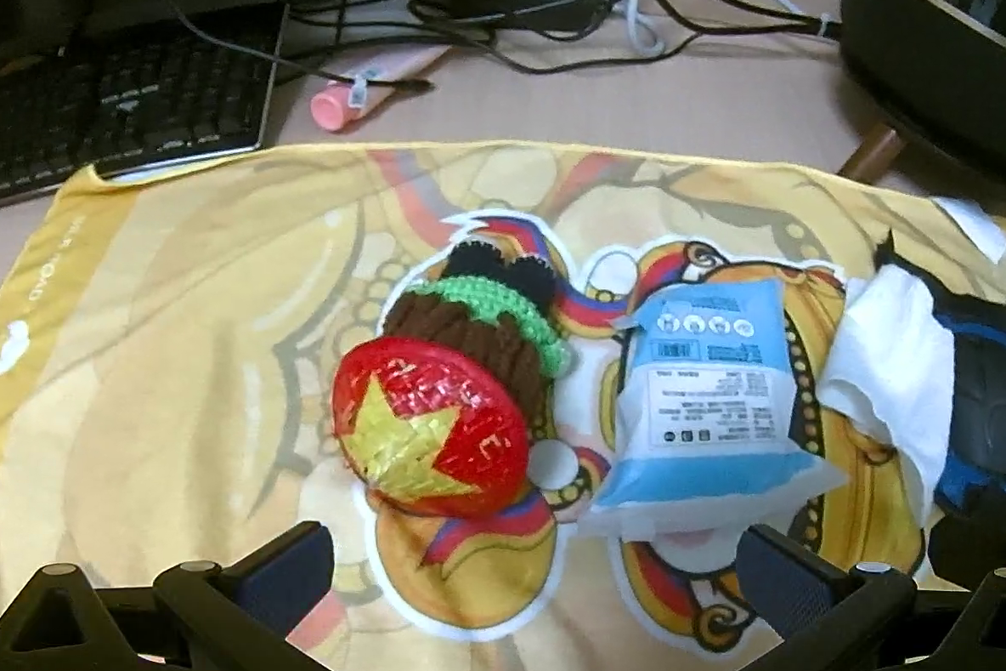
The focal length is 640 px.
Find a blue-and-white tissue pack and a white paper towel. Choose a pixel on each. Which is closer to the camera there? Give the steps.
Blue-and-white tissue pack: pixel (711, 400), depth ≈ 22.0 cm
White paper towel: pixel (898, 375), depth ≈ 24.8 cm
Compare the depths: 22.0 < 24.8
Closer: blue-and-white tissue pack
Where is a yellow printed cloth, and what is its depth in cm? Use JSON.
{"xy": [150, 341], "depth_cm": 27.9}
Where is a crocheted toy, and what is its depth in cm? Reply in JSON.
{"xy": [465, 383], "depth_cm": 20.0}
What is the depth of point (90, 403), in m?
0.260
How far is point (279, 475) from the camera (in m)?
0.246
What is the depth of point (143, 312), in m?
0.292
